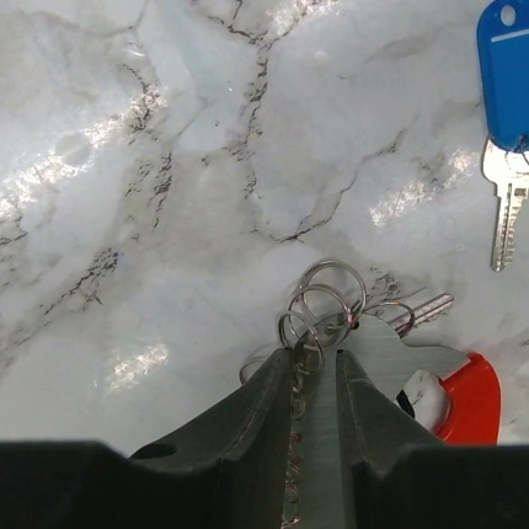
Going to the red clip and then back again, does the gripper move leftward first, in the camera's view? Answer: No.
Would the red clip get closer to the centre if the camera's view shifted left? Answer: No.
